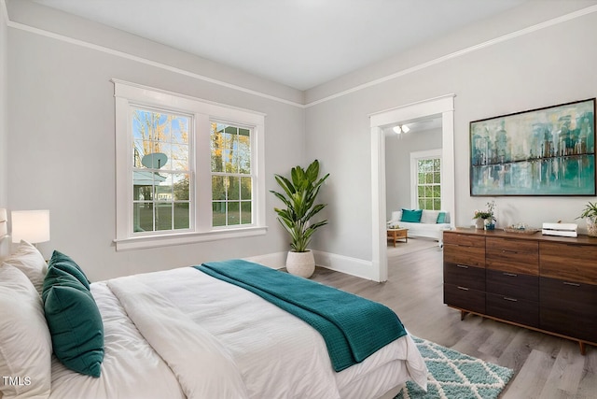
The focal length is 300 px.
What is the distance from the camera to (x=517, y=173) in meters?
3.01

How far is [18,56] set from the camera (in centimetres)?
285

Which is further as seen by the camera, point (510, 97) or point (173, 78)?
point (173, 78)

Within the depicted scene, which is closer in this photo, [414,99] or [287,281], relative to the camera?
[287,281]

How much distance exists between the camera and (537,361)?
7.34 feet

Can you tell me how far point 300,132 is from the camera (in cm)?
539

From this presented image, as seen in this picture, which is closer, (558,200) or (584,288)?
(584,288)

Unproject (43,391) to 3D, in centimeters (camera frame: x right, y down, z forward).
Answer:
(-86, 65, 100)

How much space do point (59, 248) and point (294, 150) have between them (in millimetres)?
3545

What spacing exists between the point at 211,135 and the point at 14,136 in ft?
6.93

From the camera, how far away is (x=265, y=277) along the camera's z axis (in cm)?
232

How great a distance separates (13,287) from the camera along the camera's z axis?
128 cm

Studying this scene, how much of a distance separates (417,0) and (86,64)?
11.6 ft

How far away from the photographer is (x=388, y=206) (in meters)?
9.48

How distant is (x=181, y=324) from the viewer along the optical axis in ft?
4.61

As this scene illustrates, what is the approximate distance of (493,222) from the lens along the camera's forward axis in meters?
3.13

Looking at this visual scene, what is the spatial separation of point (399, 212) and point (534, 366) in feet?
22.4

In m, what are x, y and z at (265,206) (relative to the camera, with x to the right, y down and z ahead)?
(-0.54, 0.11, 4.87)

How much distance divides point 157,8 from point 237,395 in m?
3.53

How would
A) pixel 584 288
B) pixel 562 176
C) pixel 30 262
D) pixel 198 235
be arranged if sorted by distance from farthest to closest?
pixel 198 235 > pixel 562 176 > pixel 584 288 > pixel 30 262

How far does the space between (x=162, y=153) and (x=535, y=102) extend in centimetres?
424

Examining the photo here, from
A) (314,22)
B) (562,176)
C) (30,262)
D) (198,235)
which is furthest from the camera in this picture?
(198,235)

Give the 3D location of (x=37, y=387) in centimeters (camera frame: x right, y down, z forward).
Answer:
(-87, 63, 99)
